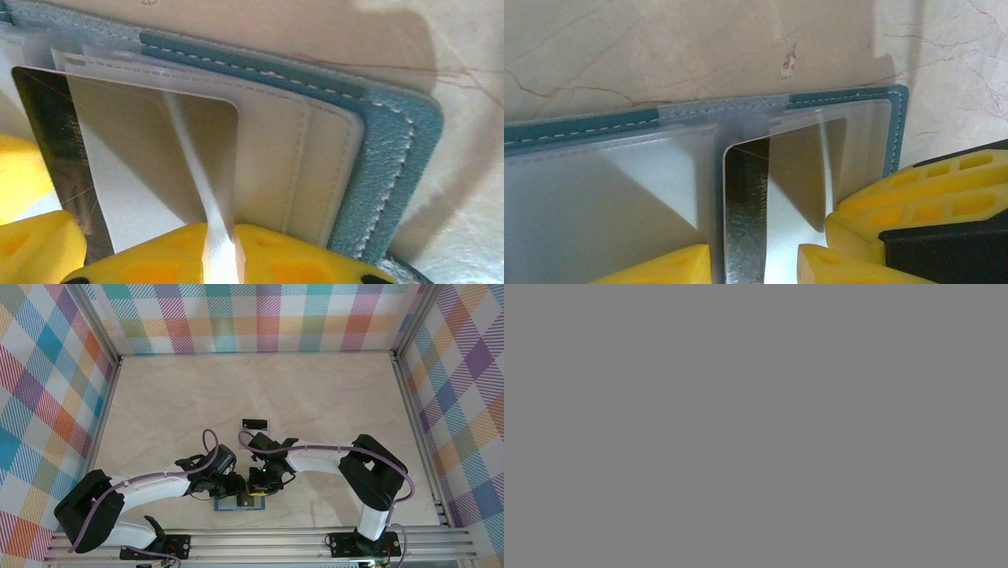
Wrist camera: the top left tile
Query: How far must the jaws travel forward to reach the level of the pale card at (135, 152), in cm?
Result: 0.8 centimeters
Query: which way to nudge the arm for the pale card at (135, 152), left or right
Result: left
